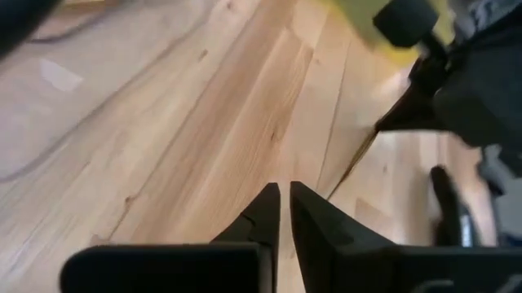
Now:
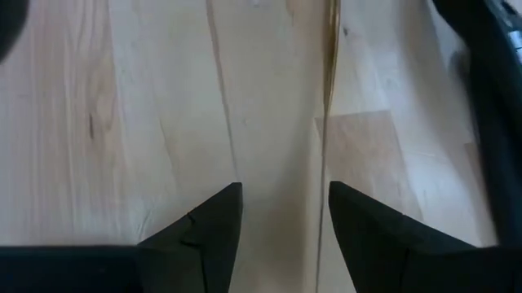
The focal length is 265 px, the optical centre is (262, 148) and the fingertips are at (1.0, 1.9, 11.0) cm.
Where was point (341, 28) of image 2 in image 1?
[382, 163]
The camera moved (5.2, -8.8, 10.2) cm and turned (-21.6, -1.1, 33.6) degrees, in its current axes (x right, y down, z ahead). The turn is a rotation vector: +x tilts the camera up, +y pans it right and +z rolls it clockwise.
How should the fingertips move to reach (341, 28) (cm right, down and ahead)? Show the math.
In image 1: (382, 163)
Lens distortion: small
Without the rotation = (382, 163) rotated by (21.6, 1.1, -33.6) degrees = (357, -16)
Shift in y = -16 - 28 = -44 px
Pixels from centre = -16 - 148 = -164 px
Depth = (focal length * move down - pixels from centre * move ahead) / shift = (265 * (-8.8) - (-164) * 10.2) / (-44) = (-2332 - (-1672.8)) / (-44) = -659.2 / (-44) = 15.0 cm
Right of the camera = (x - centre x) * depth / focal length = (341 - 262) * 15.0 / 265 = 4.5 cm
Down from the camera = (y - centre y) * depth / focal length = (28 - 148) * 15.0 / 265 = -6.8 cm
Offset = (right, down, depth) - fingertips = (4.5, -6.8, 15.0) - (1.0, 1.9, 11.0) = (3.5, -8.7, 4.0) cm
Between the fingers? no
